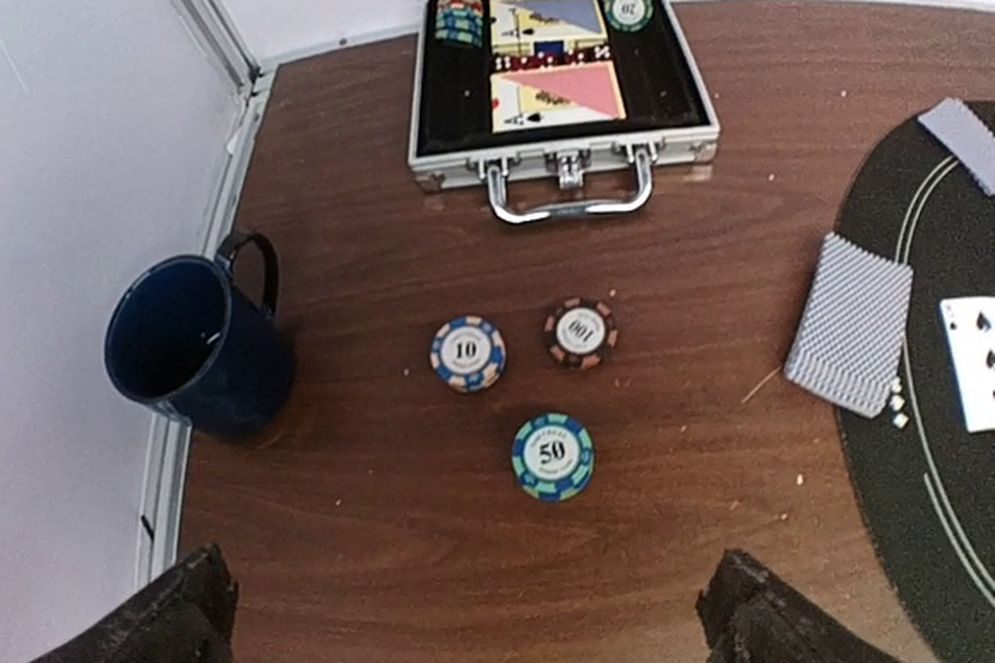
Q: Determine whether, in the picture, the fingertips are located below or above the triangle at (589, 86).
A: Below
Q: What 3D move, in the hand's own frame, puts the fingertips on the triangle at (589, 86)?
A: Right 8.6 cm / up 6.2 cm / forward 34.7 cm
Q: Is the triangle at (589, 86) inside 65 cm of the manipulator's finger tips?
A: Yes
